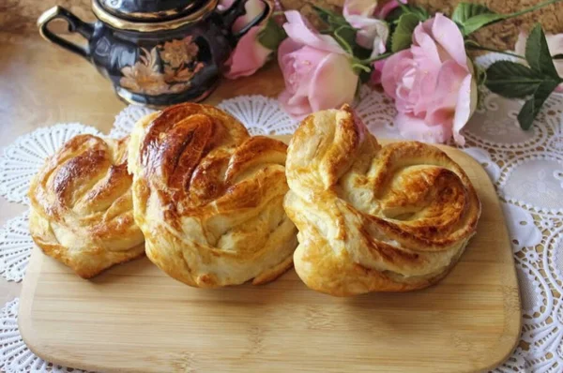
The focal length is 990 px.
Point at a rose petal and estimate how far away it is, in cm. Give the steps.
Pixel: (464, 107)
Opposite edges: (457, 142), (470, 75)
Span in the image = √((470 − 457)² + (142 − 75)²) = 68 px
Real span ≈ 4.4 cm
Depth = focal length × real span / span in the image = 990 × 4.4 / 68 = 64.1 cm
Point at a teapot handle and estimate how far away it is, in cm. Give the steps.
Pixel: (71, 28)
Opposite edges: (41, 14), (89, 49)
Span in the image = √((89 − 41)² + (49 − 14)²) = 59 px
Real span ≈ 4.0 cm
Depth = focal length × real span / span in the image = 990 × 4.0 / 59 = 67.1 cm
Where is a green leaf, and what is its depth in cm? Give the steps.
Pixel: (512, 80)
Opposite edges: (487, 76), (540, 83)
Span in the image = √((540 − 487)² + (83 − 76)²) = 53 px
Real span ≈ 3.6 cm
Depth = focal length × real span / span in the image = 990 × 3.6 / 53 = 67.2 cm
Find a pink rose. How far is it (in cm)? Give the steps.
Pixel: (432, 82)
Opposite edges: (431, 141), (436, 13)
Span in the image = √((436 − 431)² + (141 − 13)²) = 128 px
Real span ≈ 8.3 cm
Depth = focal length × real span / span in the image = 990 × 8.3 / 128 = 64.2 cm
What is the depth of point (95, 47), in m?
0.667
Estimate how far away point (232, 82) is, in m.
0.716
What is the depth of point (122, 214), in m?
0.579
